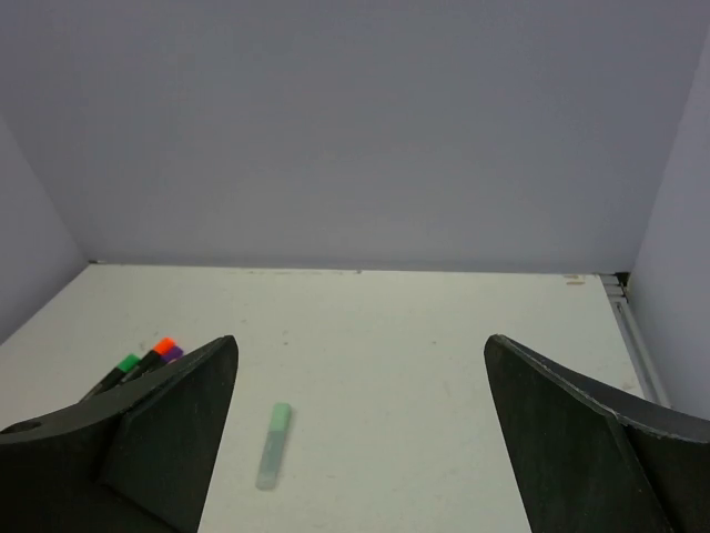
Identify whichever of the spot at pixel (184,410) and the spot at pixel (308,205) lies farther from the camera. Return JSON.
Answer:
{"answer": "spot at pixel (308,205)"}
Okay, the spot at pixel (185,444) versus the spot at pixel (630,283): which one's closer to the camera? Return JSON.
Answer:
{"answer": "spot at pixel (185,444)"}
Check whether the distance from the camera to the spot at pixel (589,383) is below 20 cm. Return JSON.
Answer:
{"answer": true}
